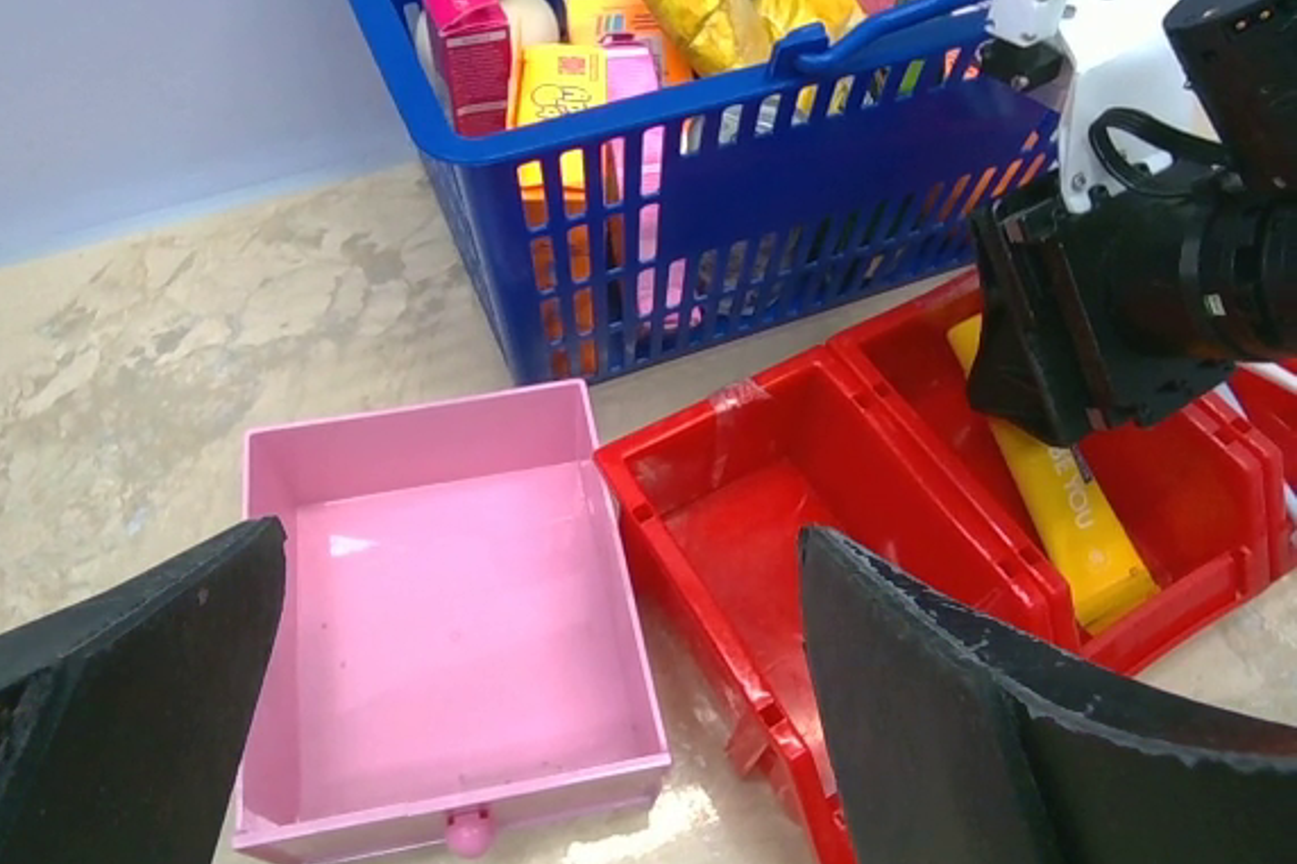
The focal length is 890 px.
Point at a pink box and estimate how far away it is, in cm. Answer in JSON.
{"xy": [459, 695], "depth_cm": 38.4}
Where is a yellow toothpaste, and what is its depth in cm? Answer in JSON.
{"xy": [1082, 536], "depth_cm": 40.4}
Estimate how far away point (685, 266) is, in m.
0.411
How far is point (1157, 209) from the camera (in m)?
0.292
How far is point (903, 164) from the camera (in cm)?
40.7
